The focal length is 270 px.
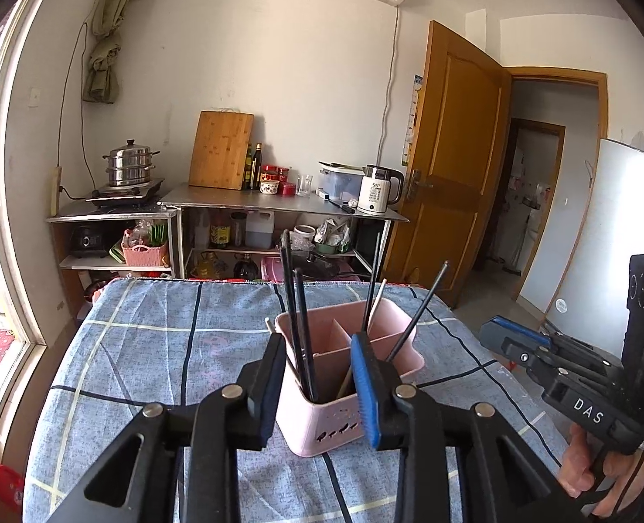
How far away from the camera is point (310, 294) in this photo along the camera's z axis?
545mm

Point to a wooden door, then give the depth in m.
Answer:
(451,181), 1.423 m

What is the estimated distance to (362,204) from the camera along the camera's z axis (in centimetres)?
128.0

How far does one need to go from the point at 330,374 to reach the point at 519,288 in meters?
2.995

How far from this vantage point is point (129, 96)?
1001 millimetres

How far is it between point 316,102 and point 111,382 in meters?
1.574

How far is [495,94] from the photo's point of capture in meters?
1.222

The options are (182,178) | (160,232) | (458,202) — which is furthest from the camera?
(458,202)

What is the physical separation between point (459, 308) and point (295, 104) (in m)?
1.960

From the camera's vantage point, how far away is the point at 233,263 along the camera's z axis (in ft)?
5.160

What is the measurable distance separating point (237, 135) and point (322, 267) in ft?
2.778

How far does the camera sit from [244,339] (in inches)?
15.58

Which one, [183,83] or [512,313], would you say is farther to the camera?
[512,313]

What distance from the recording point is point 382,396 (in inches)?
2.86

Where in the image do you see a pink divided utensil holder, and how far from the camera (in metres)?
[333,390], 0.264 metres

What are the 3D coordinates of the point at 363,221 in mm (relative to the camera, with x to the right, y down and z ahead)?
(259, -250, 1658)

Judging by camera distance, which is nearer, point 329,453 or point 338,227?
point 329,453

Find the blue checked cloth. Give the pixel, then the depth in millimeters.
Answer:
[168, 355], 325 millimeters

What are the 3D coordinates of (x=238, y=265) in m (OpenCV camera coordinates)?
(-0.501, 0.021, 1.565)

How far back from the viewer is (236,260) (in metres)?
1.567
